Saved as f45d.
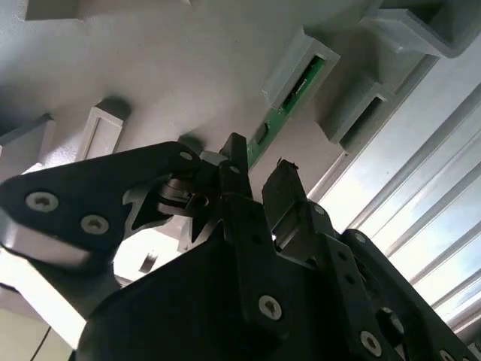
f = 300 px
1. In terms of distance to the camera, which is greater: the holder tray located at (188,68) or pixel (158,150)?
the holder tray located at (188,68)
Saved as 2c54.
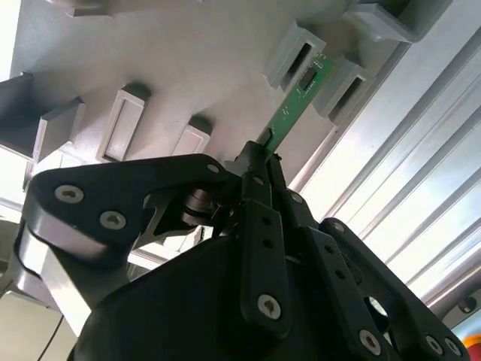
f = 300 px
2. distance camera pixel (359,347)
64 mm
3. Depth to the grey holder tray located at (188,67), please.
189 mm
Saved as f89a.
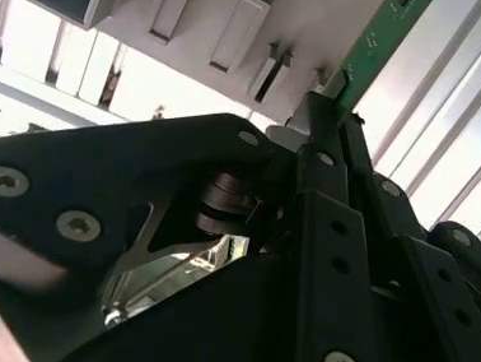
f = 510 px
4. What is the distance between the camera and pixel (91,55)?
359 mm
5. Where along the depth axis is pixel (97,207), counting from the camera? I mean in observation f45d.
75 mm
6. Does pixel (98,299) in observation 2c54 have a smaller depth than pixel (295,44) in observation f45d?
yes
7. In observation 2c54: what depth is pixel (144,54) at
186 mm
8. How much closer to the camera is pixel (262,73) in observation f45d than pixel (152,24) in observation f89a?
163 mm
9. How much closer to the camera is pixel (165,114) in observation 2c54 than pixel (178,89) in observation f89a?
160 mm
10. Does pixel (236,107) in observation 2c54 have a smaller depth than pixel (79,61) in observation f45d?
no
